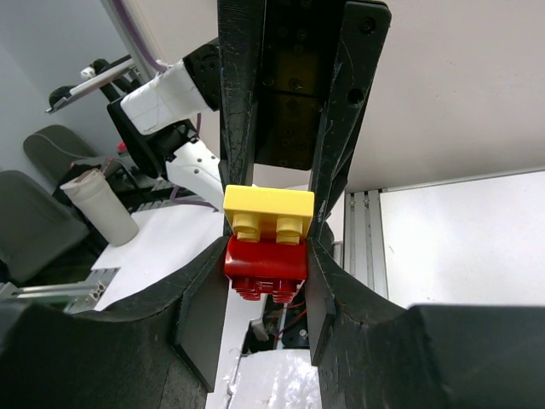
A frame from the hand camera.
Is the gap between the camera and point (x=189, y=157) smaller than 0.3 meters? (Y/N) N
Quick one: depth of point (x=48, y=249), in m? 1.762
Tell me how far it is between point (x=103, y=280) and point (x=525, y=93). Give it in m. 0.908
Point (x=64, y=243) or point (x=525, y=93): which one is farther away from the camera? point (x=64, y=243)
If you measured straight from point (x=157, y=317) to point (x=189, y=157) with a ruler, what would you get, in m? 0.439
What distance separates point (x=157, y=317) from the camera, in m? 0.064
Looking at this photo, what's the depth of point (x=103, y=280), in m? 0.736
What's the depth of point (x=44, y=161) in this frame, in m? 2.363
